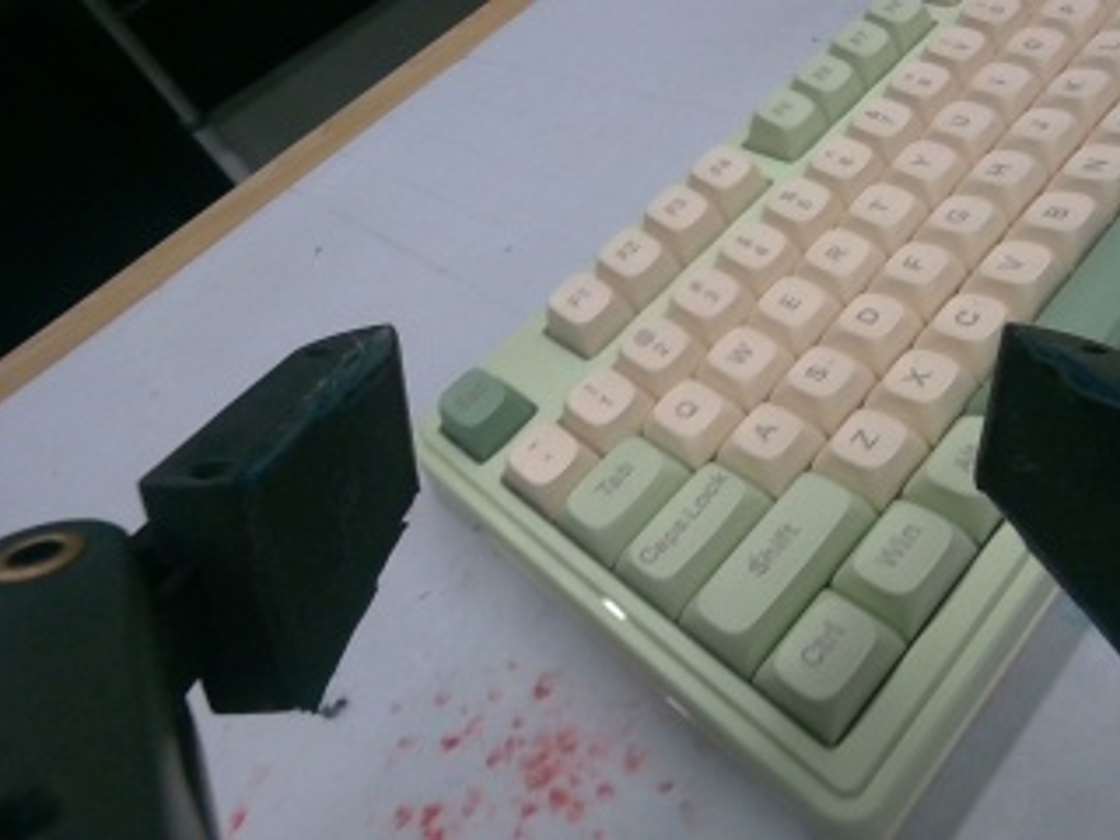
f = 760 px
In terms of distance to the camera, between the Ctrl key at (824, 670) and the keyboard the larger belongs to the keyboard.
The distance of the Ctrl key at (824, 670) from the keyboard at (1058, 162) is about 14 cm.
